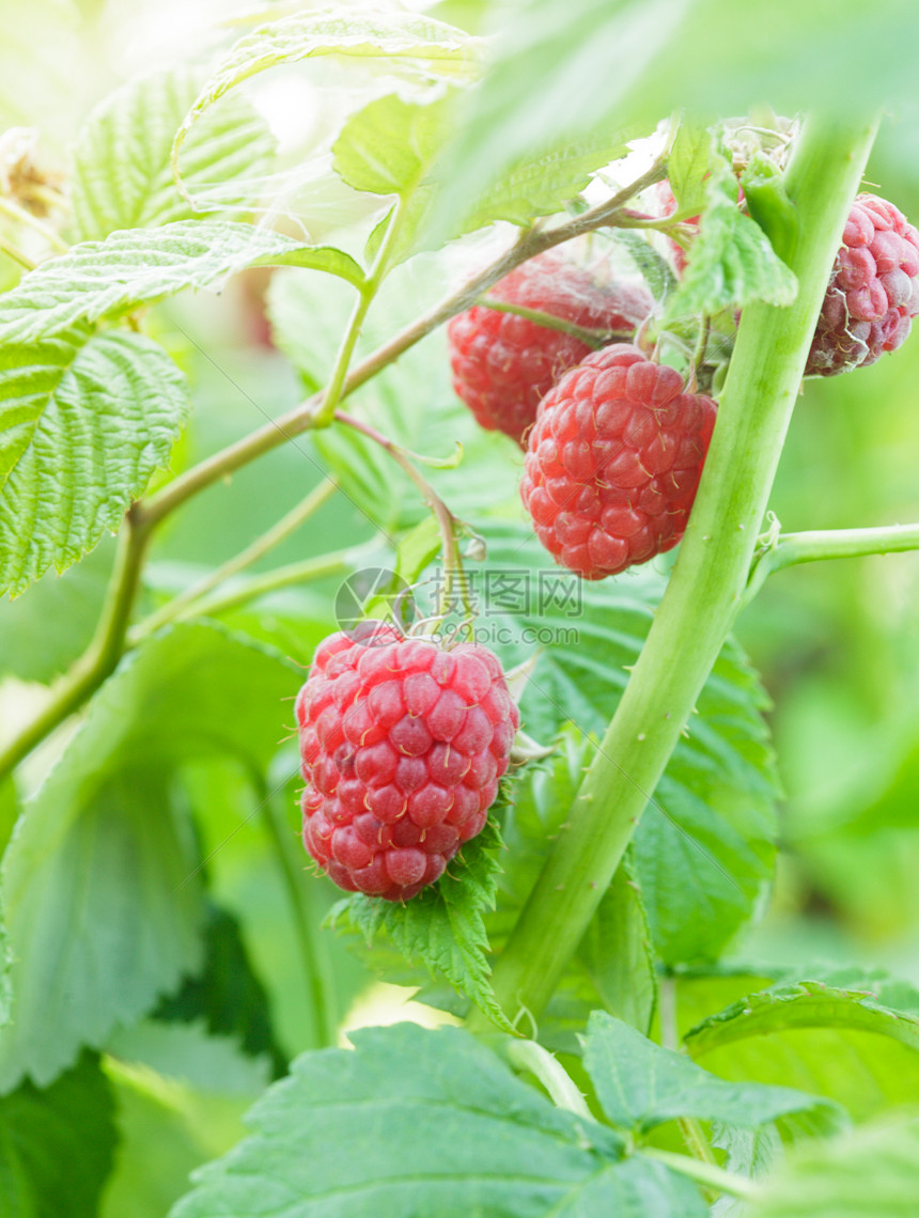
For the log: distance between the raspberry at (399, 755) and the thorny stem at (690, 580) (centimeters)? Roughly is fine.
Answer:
3 cm
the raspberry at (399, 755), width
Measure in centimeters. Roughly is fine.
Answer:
2 cm
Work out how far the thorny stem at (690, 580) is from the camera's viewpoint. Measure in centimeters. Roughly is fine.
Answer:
15 cm
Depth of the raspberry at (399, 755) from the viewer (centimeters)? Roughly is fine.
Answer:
15 cm
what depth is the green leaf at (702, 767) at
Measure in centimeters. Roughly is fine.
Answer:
20 cm
